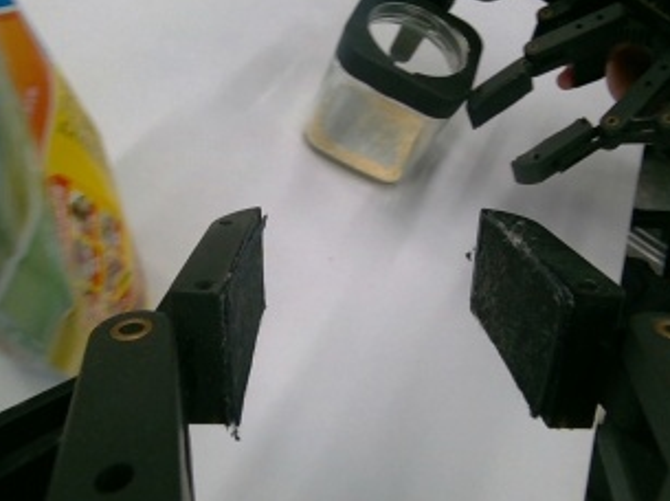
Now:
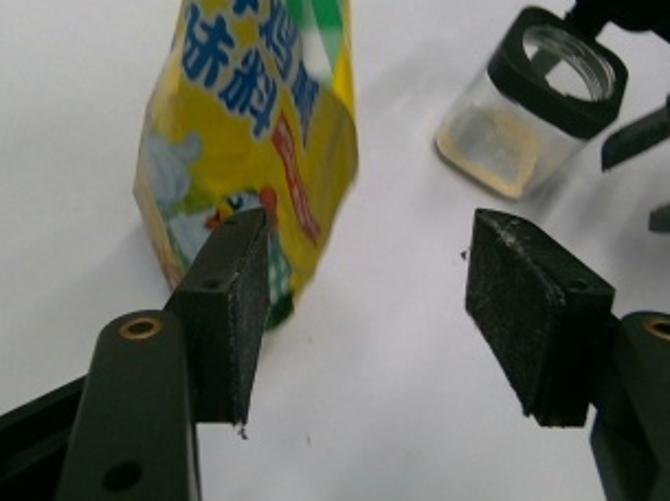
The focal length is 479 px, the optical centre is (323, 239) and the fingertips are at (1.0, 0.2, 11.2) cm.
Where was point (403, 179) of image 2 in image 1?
[270, 176]
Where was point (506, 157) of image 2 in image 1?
[383, 139]
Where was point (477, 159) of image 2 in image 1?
[352, 145]
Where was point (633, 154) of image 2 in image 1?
[502, 110]
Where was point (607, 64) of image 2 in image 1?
[460, 36]
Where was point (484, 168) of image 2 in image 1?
[359, 154]
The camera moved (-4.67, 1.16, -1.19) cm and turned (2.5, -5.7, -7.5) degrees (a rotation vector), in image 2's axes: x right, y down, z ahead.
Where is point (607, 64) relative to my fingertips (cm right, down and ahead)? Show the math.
Match in image 1: (460, 36)
Lens distortion: small
Corrected for the turn = (460, 36) rotated by (-2.5, 5.7, 7.5) degrees = (535, 76)
Disparity in x = 535 − 607 = -72 px
Pixels from centre = 535 − 323 = 212 px
Depth = (focal length × move right − pixels from centre × move ahead) / disparity = (479 × (-4.67) − 212 × (-1.19)) / (-72) = (-2236.93 − (-252.28)) / (-72) = -1984.65 / (-72) = 27.6 cm
Right of the camera ≈ 16.6 cm
Down from the camera ≈ -10.2 cm
From the fingertips = (right, down, depth) − fingertips = (16.6, -10.2, 27.6) − (1.0, 0.2, 11.2) = (15.6, -10.4, 16.4) cm
Between the fingers? no
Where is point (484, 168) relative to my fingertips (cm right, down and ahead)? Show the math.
Match in image 1: (359, 154)
Lens distortion: small
Corrected for the turn = (359, 154) rotated by (-2.5, 5.7, 7.5) degrees = (416, 183)
Disparity in x = 416 − 484 = -68 px
Pixels from centre = 416 − 323 = 93 px
Depth = (focal length × move right − pixels from centre × move ahead) / disparity = (479 × (-4.67) − 93 × (-1.19)) / (-68) = (-2236.93 − (-110.67)) / (-68) = -2126.26 / (-68) = 31.3 cm
Right of the camera = (x − centre x) × depth / focal length = (484 − 323) × 31.3 / 479 = 10.5 cm
Down from the camera = (y − centre y) × depth / focal length = (168 − 239) × 31.3 / 479 = -4.6 cm
From the fingertips = (right, down, depth) − fingertips = (10.5, -4.6, 31.3) − (1.0, 0.2, 11.2) = (9.5, -4.8, 20.1) cm
Between the fingers? no
